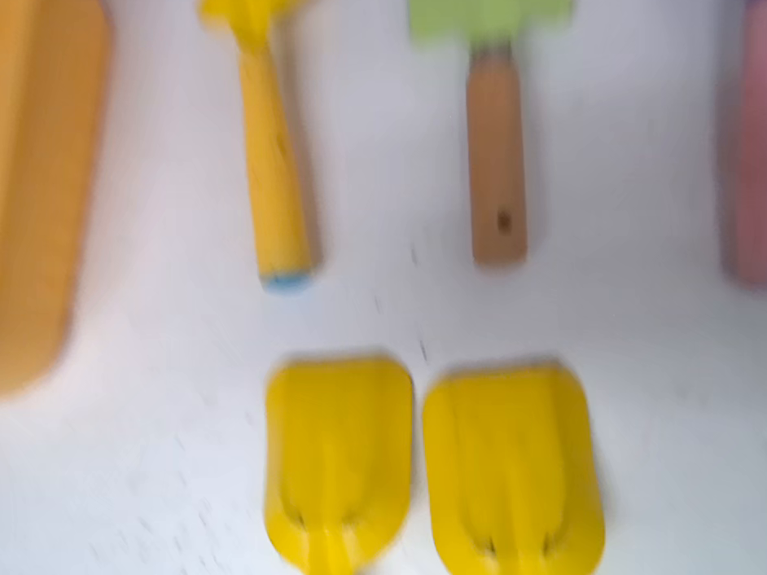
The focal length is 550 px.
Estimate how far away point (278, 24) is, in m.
0.292
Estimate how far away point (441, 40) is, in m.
0.267
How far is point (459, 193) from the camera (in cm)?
26.1
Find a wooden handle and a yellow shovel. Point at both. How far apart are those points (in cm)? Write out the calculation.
Wooden handle: at (497, 185), depth ≈ 23.4 cm
Yellow shovel: at (508, 436), depth ≈ 22.5 cm
Gap across the image ≈ 9.9 cm
Depth gap = 23.4 - 22.5 = 0.9 cm
Straight-line distance = √(gap across the image² + depth gap²) = √(9.9² + 0.9²) = 9.9 cm
